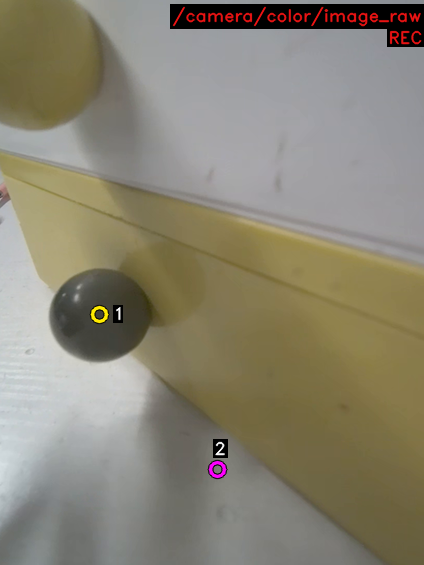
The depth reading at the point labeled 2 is 0.107m.
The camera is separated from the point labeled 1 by 0.097m.
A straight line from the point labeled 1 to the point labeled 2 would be 0.053m long.
